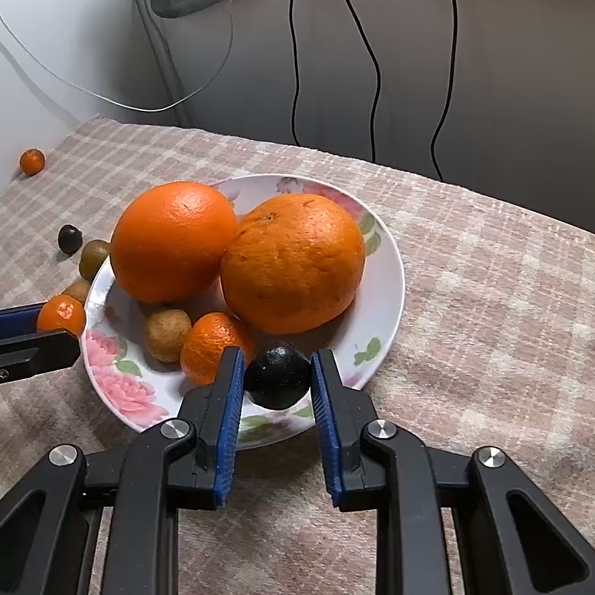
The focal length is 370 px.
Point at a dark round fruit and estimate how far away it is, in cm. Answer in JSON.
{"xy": [279, 373], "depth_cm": 11.7}
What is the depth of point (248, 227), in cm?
17.3
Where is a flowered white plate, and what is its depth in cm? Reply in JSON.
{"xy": [143, 391], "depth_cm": 16.6}
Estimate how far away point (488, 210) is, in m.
0.23
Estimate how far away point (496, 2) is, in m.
0.21
